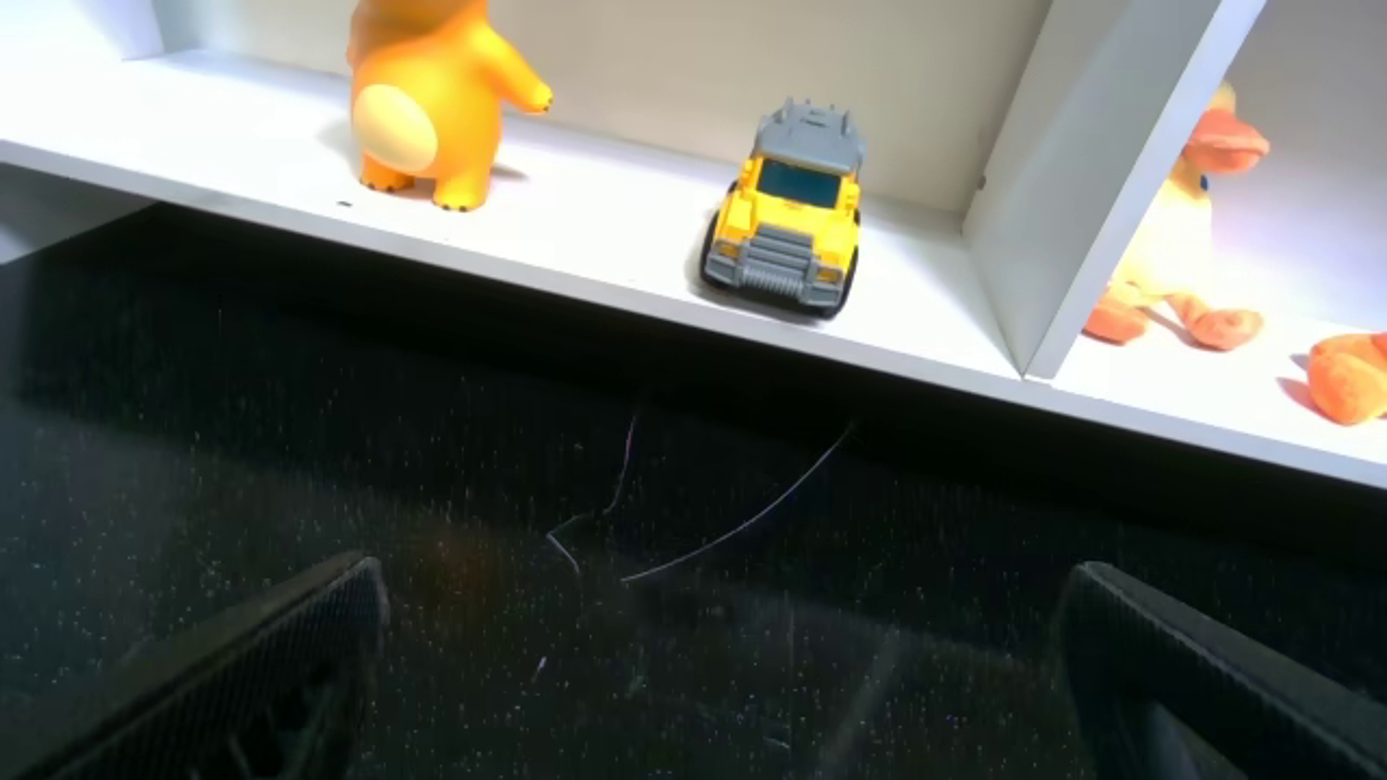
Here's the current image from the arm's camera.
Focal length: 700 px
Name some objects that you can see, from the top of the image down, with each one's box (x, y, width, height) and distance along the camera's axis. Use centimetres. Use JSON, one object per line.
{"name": "orange dinosaur toy", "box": [347, 0, 206, 210], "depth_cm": 29.0}
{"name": "yellow plush duck", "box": [1086, 82, 184, 269], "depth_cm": 33.3}
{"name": "yellow toy truck", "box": [700, 100, 165, 218], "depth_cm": 27.1}
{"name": "orange dinosaur toy", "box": [1309, 334, 78, 91], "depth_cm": 29.7}

